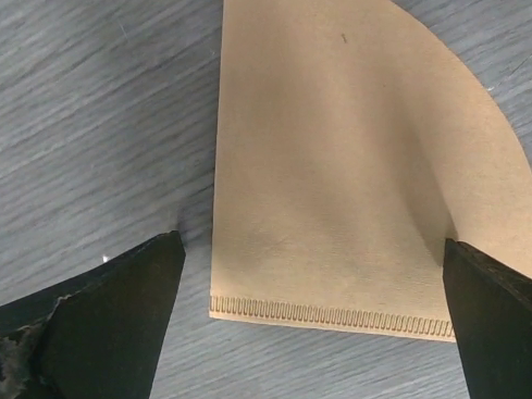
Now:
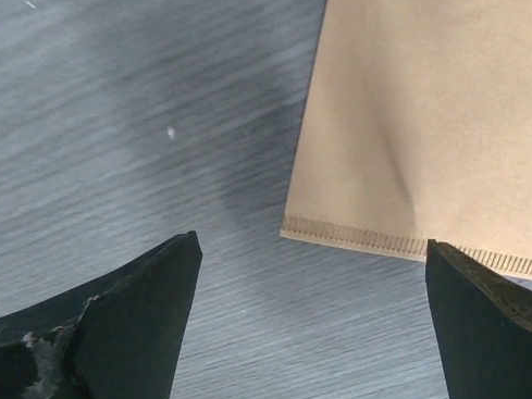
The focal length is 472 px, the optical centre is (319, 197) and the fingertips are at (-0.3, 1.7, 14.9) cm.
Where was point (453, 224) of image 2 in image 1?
[387, 294]
